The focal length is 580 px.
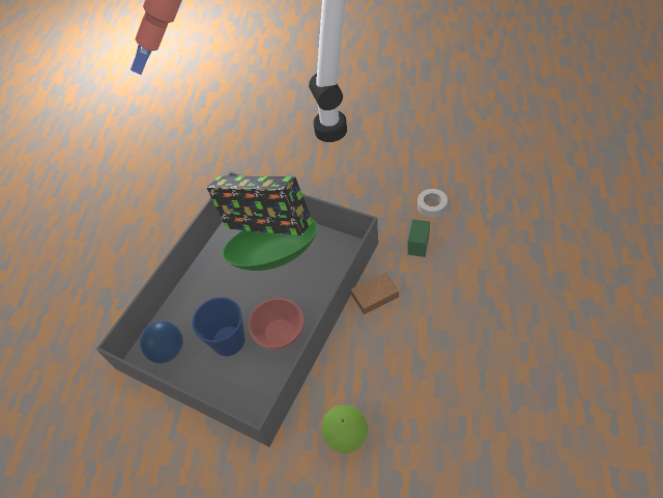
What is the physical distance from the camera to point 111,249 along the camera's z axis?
109.3 centimetres

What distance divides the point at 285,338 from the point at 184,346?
0.171 metres

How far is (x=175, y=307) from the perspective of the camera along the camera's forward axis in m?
1.000

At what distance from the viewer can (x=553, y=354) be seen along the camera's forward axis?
2.924ft

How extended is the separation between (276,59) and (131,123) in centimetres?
37.5

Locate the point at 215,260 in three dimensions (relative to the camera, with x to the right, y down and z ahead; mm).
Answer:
(-212, 22, 1050)

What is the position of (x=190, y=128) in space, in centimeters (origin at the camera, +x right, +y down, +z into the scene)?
(-31.5, -26.8, 127.3)

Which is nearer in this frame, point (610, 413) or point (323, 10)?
point (610, 413)

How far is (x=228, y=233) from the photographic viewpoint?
1084 mm

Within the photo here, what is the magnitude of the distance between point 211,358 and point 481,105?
0.754m

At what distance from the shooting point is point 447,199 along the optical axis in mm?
1060

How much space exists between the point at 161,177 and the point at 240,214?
11.60 inches

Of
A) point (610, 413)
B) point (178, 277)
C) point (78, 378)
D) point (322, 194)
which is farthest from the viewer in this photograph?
point (322, 194)

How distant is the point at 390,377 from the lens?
89.4 centimetres

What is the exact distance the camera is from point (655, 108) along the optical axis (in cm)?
116.7

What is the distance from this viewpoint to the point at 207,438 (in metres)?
0.864
